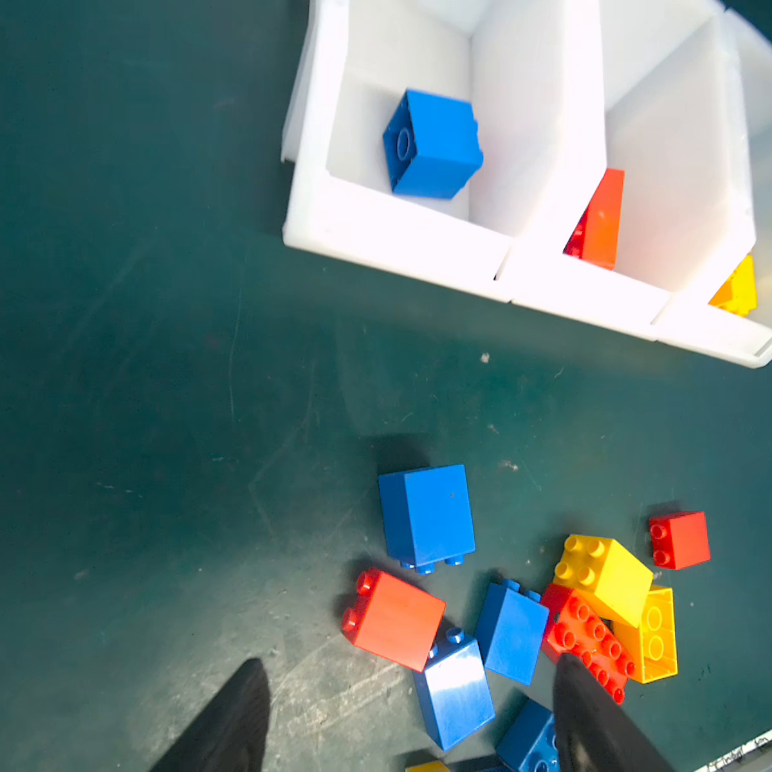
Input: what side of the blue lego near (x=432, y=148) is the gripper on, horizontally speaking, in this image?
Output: left
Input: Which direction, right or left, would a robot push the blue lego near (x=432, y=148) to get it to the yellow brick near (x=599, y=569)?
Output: right
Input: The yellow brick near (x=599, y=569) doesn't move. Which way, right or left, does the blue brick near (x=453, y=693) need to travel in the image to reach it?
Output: right
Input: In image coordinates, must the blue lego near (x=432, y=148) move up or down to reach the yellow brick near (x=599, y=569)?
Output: down
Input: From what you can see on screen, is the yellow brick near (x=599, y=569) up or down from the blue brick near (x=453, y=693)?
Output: up
